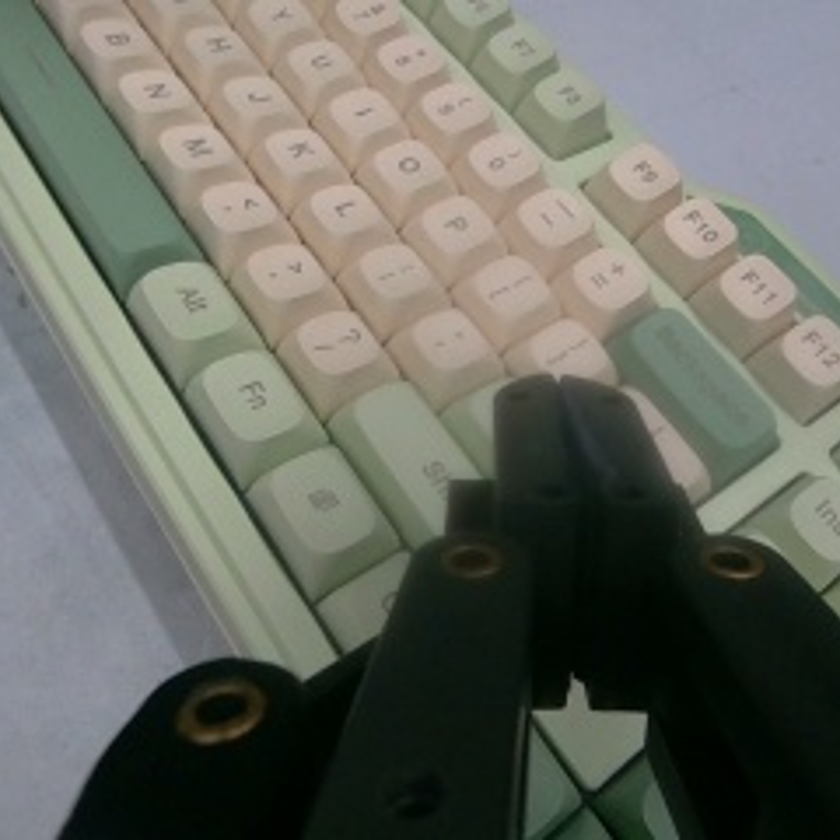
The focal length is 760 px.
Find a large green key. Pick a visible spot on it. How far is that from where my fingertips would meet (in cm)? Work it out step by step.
Where the fingertips would meet: at (555, 464), depth: about 11.2 cm
Large green key: at (694, 397), depth: about 14.8 cm
Forward = object depth - fingertip depth = 14.8 - 11.2 = 3.6 cm
Right of the fingertips: about 3.0 cm
Down from the fingertips: about -1.1 cm
Total distance = sqrt(forward^2 + right^2 + down^2) = sqrt(3.6^2 + 3.0^2 + (-1.1)^2) = 4.8 cm
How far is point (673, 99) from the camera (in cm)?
26.2
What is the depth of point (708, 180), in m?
0.24
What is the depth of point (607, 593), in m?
0.08
